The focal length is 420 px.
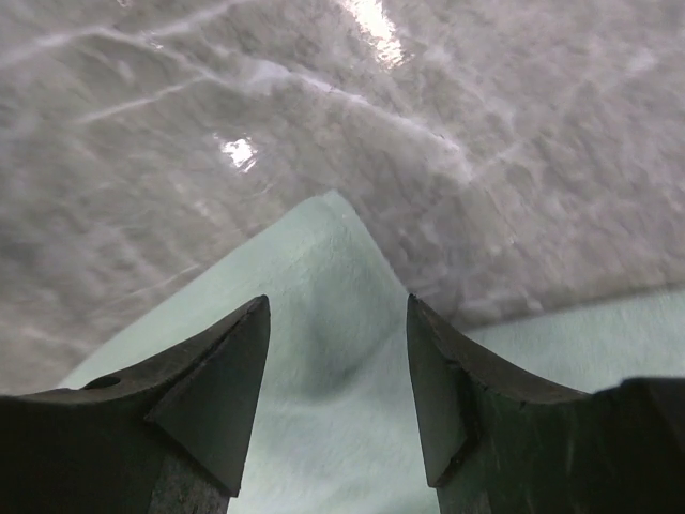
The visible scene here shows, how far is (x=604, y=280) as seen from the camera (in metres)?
0.183

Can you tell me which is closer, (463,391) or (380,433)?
(463,391)

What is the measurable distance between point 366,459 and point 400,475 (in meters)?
0.019

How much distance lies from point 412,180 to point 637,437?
147mm

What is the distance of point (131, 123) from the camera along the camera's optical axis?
6.76 inches

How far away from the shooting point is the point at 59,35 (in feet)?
0.532

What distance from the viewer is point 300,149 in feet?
0.563

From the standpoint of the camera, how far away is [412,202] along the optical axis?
0.176 m

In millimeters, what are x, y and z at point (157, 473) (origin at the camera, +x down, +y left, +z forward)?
(36, 31, 68)

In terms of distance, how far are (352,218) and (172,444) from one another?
123mm

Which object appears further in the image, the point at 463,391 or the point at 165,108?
the point at 165,108

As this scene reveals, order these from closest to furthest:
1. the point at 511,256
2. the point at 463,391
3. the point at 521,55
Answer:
the point at 463,391 → the point at 521,55 → the point at 511,256

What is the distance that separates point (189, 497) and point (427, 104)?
0.483 feet

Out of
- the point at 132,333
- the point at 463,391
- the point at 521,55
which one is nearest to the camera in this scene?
the point at 463,391

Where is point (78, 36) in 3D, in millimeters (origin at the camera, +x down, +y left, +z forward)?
(-85, 106, 162)

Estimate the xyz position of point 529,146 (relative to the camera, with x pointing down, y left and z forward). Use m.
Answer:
(-0.043, -0.071, 0.166)

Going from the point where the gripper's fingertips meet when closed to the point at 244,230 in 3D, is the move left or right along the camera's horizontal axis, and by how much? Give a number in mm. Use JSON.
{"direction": "left", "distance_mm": 41}

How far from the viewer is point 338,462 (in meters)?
0.203

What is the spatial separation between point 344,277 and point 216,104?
88 millimetres

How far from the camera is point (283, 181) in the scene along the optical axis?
0.176m

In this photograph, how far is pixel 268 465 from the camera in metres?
0.206

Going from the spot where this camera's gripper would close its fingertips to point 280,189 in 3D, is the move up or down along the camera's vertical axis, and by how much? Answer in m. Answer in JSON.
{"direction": "up", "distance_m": 0.046}

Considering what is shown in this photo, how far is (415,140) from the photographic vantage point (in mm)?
168

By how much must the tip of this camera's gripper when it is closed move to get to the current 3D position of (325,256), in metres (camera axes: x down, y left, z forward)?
(-0.018, 0.005, 0.034)

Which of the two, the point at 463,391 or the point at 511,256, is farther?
the point at 511,256

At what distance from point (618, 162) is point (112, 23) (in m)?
0.205

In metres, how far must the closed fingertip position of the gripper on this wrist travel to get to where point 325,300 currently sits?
0.038
